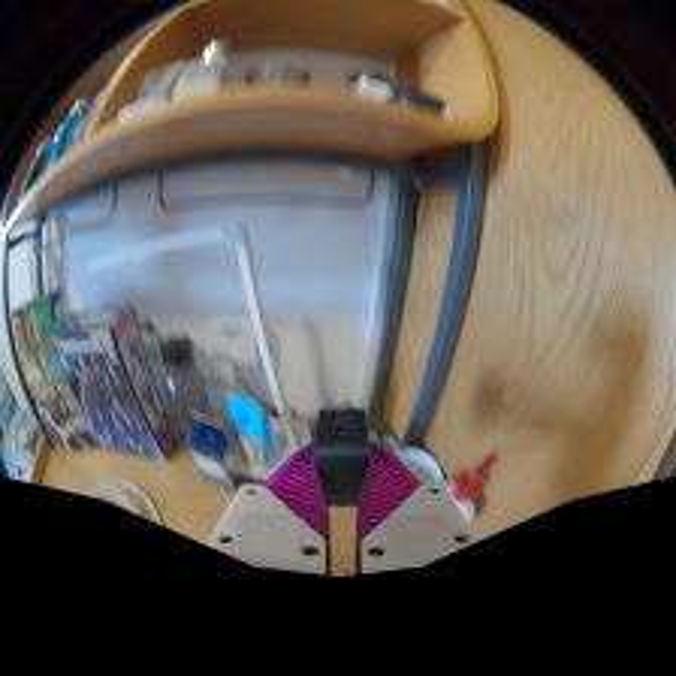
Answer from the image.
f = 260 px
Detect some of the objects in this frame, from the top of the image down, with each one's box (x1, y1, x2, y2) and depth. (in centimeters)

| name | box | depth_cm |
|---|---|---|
| book | [112, 308, 181, 456] | 30.6 |
| dark bottle | [163, 338, 211, 444] | 35.4 |
| small white object | [395, 447, 444, 486] | 38.9 |
| red pointed object | [453, 453, 498, 501] | 24.4 |
| small white object | [447, 483, 474, 525] | 24.0 |

